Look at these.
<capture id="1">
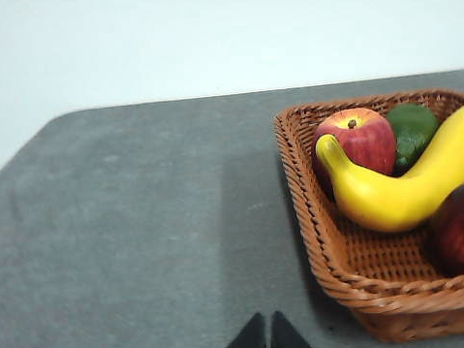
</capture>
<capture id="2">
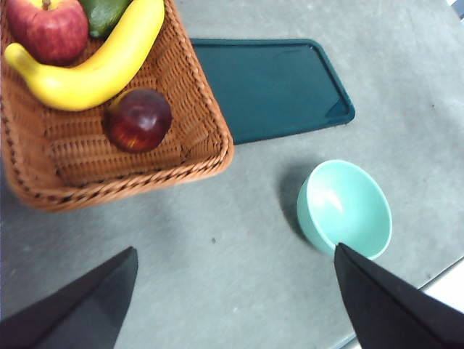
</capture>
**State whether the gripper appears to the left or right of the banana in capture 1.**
left

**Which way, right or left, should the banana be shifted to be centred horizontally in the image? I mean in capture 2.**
right

